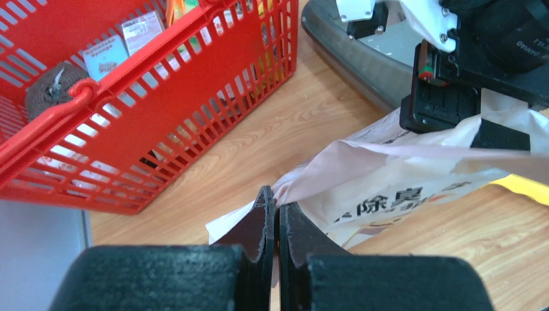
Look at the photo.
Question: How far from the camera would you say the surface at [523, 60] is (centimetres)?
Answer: Roughly 16.4 centimeters.

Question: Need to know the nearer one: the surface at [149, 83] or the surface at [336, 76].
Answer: That would be the surface at [149, 83].

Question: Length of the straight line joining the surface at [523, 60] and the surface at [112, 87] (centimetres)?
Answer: It comes to 31.5 centimeters.

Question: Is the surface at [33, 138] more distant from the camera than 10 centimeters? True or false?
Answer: true

